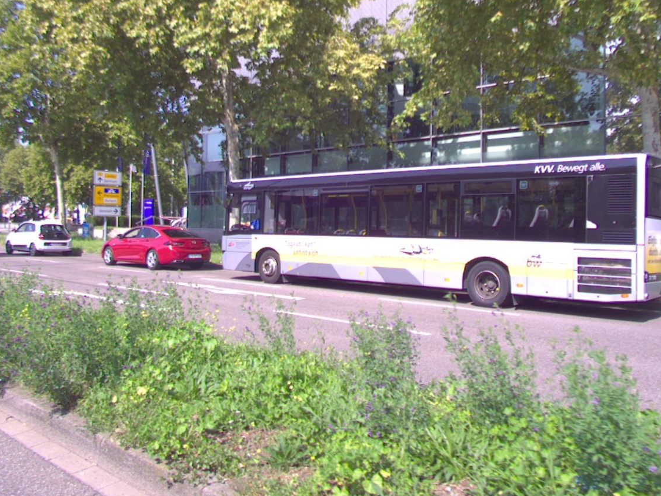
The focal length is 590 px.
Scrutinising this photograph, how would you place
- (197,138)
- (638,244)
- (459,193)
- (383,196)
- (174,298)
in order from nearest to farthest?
(638,244) → (174,298) → (459,193) → (383,196) → (197,138)

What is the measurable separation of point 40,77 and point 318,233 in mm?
22107

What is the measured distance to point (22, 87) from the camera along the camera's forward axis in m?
27.8

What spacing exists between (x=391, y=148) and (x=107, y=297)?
14235 millimetres

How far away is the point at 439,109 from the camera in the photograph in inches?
626

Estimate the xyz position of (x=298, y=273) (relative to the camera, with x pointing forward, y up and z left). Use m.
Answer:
(14.14, -0.58, 0.76)

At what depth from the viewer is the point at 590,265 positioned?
31.9 ft

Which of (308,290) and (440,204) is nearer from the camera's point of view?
(440,204)

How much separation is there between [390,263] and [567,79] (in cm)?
974

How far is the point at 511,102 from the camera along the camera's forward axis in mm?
17126

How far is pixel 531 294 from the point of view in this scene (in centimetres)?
1036

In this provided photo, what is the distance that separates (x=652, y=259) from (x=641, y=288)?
1.53 feet

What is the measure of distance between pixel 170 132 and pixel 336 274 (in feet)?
59.4

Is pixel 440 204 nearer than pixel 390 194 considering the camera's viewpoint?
Yes

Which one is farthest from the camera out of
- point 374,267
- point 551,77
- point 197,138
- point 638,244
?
point 197,138

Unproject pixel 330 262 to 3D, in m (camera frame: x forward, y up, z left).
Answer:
(13.48, -0.32, 0.00)

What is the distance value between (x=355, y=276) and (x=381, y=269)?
2.24ft

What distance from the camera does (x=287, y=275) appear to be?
1459cm

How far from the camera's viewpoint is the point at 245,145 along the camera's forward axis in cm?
2822

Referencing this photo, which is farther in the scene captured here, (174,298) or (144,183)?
(144,183)

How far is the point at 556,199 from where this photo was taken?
35.5 ft

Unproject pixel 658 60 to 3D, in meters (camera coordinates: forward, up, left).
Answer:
(11.76, 3.75, -6.75)

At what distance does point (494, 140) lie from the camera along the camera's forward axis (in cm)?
3184
